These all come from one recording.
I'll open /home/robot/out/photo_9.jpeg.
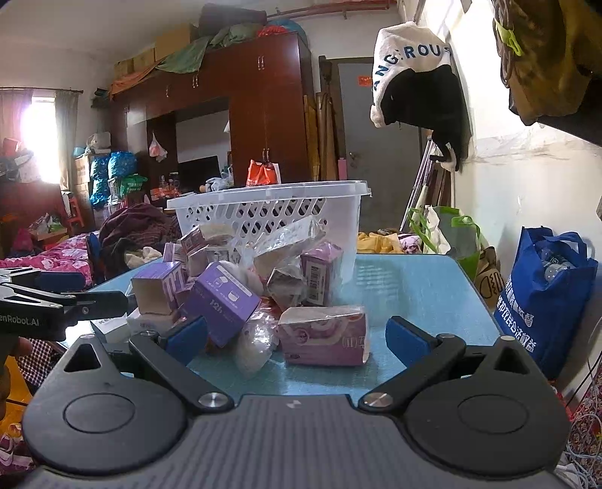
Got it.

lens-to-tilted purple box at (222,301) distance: 195 mm
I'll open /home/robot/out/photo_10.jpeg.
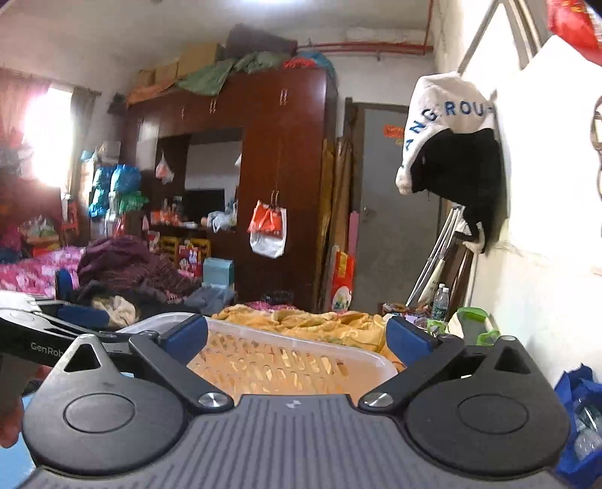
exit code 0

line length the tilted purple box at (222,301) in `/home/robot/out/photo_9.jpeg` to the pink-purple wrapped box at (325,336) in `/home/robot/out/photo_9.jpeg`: 80 mm
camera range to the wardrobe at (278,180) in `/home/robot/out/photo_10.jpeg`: 2451 mm
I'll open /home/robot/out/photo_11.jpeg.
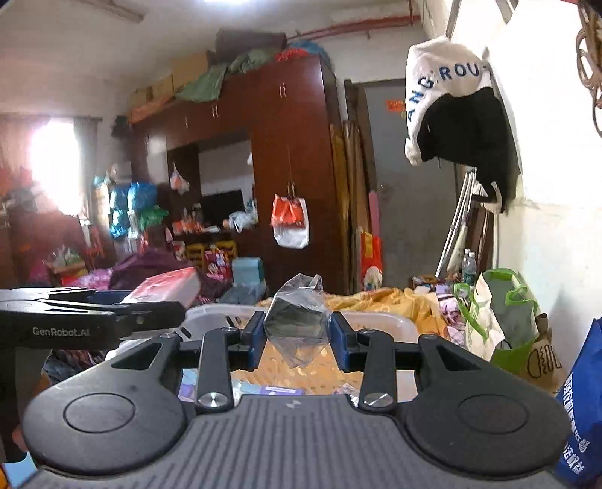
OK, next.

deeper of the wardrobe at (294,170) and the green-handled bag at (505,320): the wardrobe
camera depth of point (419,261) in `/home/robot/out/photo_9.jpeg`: 424 mm
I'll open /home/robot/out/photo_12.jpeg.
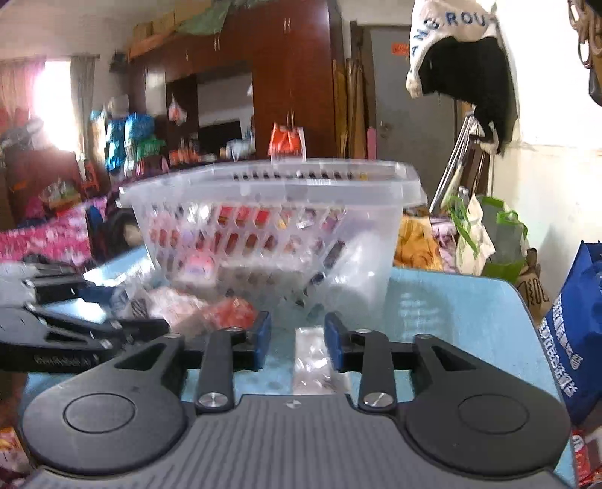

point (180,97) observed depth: 2817 mm
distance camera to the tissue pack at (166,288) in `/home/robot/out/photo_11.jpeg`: 191 mm
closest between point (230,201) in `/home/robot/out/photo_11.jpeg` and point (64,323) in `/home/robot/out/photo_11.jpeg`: point (64,323) in `/home/robot/out/photo_11.jpeg`
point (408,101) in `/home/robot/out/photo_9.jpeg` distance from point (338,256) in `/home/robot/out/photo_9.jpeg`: 1272 mm
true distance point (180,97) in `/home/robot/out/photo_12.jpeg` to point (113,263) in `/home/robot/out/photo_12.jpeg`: 3263 mm
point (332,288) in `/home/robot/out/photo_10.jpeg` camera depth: 2578 mm
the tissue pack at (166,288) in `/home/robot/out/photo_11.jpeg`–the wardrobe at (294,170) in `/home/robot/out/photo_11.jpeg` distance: 2379 mm
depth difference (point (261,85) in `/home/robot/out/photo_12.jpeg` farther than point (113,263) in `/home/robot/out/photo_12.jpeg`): 1883 mm
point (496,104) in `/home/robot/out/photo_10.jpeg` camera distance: 936 mm
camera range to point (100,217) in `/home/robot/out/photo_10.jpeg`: 2677 mm
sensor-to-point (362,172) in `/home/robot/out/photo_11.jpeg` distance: 2591 mm
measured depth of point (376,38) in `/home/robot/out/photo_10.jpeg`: 2343 mm
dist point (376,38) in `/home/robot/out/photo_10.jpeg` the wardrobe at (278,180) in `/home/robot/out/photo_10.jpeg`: 2000 mm
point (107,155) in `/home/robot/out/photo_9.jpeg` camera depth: 2862 mm
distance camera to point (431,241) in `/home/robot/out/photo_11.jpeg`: 2417 mm
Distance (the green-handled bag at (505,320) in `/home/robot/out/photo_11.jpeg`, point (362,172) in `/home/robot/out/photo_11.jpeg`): 2265 mm
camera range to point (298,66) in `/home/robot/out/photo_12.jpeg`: 2103 mm
